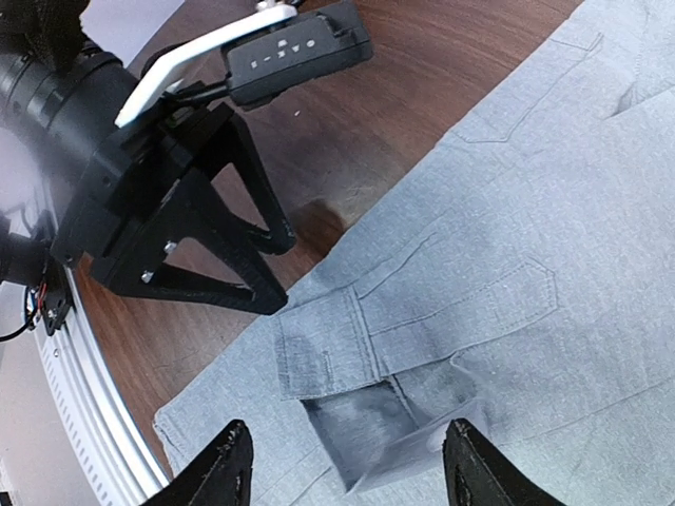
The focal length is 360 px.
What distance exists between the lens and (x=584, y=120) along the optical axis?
0.562 ft

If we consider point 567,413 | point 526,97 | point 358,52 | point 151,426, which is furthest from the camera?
point 151,426

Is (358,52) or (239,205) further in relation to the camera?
(239,205)

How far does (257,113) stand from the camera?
0.28m

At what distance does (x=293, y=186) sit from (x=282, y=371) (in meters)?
0.12

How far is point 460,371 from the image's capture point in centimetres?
17.1

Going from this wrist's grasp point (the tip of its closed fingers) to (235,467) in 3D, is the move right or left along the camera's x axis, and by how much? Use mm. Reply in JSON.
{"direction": "left", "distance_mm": 30}

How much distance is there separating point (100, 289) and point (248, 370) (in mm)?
213

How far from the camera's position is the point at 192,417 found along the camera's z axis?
216 millimetres

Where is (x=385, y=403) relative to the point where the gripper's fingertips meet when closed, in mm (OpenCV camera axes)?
(21, 27, 87)

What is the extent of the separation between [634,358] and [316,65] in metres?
0.20

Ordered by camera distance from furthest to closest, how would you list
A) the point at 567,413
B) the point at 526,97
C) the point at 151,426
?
the point at 151,426 → the point at 526,97 → the point at 567,413

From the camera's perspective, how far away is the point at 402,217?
0.663ft

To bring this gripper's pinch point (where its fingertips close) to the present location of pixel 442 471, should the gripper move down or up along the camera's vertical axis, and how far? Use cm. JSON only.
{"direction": "down", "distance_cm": 6.2}

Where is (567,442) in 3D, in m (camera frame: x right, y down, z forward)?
(0.116, 0.098, 0.140)

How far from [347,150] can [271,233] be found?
8.1 cm

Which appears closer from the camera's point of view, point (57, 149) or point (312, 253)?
point (57, 149)

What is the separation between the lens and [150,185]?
0.383 ft

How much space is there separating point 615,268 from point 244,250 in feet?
0.60

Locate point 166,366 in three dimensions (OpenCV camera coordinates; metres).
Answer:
(-0.139, 0.091, 0.249)

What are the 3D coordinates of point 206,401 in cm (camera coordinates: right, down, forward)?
(-9.3, 10.2, 21.7)

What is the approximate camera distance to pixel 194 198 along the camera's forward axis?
117 mm

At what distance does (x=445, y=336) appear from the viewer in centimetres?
17.8

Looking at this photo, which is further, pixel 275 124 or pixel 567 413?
pixel 275 124

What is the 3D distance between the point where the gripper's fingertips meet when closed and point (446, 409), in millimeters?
96

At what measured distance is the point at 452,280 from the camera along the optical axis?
0.18 metres

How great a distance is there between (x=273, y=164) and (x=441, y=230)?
5.22 inches
